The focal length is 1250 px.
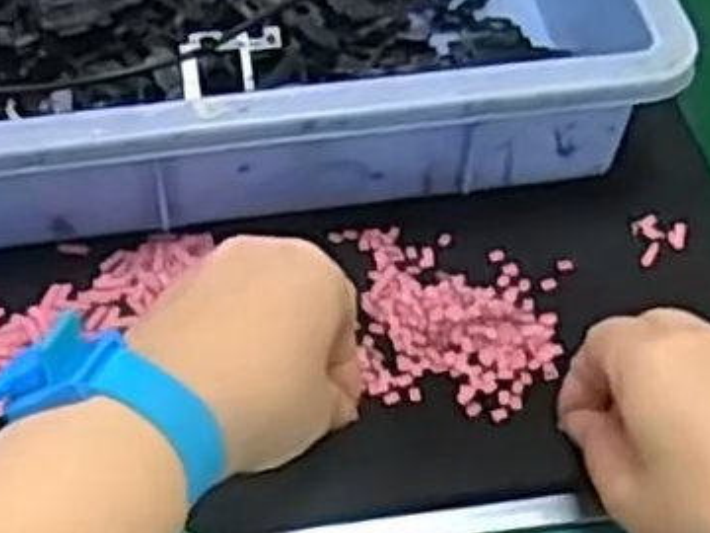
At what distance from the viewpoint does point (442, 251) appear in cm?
52.7

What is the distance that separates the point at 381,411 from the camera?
47.8 centimetres

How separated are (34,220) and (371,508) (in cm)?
17.9

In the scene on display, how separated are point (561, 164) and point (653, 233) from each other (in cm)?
4.9

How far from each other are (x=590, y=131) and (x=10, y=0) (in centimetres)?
24.7

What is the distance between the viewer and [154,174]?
0.484 m

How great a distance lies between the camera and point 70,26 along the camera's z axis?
50.5cm

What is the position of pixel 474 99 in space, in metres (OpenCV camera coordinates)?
(0.044, -0.063, 0.476)

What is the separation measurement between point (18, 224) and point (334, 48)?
0.160 meters

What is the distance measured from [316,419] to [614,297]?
0.165 meters

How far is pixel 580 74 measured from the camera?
47.5 centimetres

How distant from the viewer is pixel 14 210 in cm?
50.1

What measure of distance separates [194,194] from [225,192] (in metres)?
0.013

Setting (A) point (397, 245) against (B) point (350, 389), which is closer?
(B) point (350, 389)

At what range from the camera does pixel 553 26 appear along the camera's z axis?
0.601 metres

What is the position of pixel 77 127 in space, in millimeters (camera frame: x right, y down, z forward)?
(-103, -52, 458)

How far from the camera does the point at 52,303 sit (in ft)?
1.637

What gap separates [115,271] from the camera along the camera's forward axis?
0.510 m

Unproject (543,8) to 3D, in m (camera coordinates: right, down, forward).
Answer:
(0.090, -0.124, 0.609)
